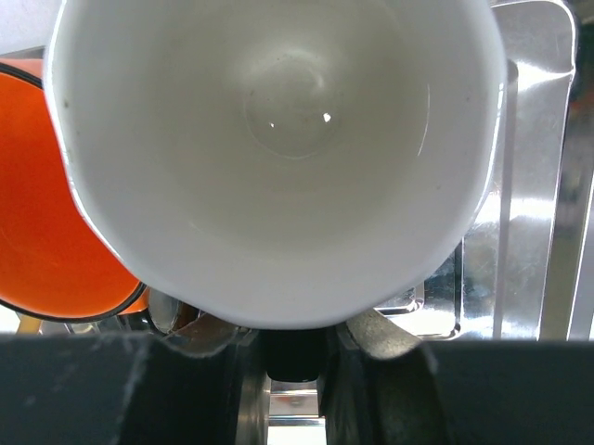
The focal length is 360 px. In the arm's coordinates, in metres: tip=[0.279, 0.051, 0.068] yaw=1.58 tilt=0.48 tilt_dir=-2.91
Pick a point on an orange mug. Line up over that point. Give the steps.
Orange mug: pixel (60, 275)
Where the gripper would land: (294, 270)
Offset right in the image ≈ -0.089 m
Offset up in the image ≈ 0.003 m
Image right, in the arm's axes = (cos(yaw), sin(yaw)) = (cos(1.58), sin(1.58)) = (-0.009, 1.000)
Image up, in the arm's axes = (-sin(yaw), cos(yaw)) = (-1.000, -0.009)
Move = offset right × image right + offset up × image up = -0.089 × (-0.009, 1.000) + 0.003 × (-1.000, -0.009) = (-0.002, -0.089) m
New position = tip + move = (0.279, 0.051) + (-0.002, -0.089) = (0.277, -0.038) m
Distance to move = √((-0.002)² + (-0.089)²) = 0.089 m
Lined up to begin with (within 0.02 m)? 0.089 ≥ 0.02, so no
